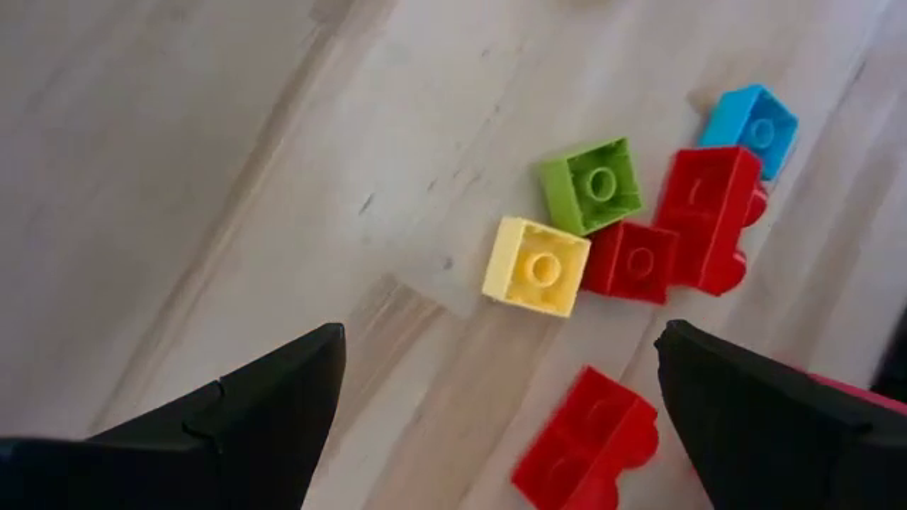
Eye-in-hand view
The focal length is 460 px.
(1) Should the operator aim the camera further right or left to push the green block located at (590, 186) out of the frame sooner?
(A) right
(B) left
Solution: (B)
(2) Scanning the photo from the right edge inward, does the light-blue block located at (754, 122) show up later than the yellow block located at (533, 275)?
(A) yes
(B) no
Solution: (B)
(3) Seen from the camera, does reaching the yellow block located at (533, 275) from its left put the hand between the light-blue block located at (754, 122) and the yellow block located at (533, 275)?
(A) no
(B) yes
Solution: (A)
